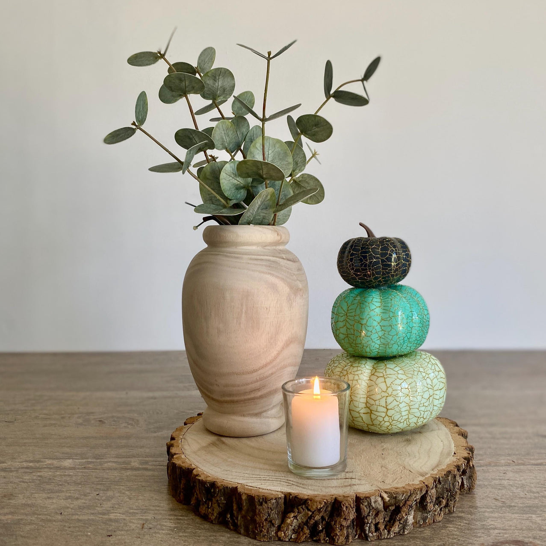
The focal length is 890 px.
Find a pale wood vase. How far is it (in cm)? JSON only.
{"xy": [243, 326], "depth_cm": 60.6}
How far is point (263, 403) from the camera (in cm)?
63.1
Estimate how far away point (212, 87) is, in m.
0.631
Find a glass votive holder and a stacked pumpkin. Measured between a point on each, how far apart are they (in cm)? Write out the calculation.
Glass votive holder: pixel (317, 425), depth ≈ 56.2 cm
Stacked pumpkin: pixel (384, 338), depth ≈ 63.2 cm
Gap across the image ≈ 6.9 cm
Depth gap = 63.2 − 56.2 = 7.0 cm
Straight-line distance = √(gap across the image² + depth gap²) = √(6.9² + 7.0²) = 9.8 cm
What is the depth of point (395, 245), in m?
0.639
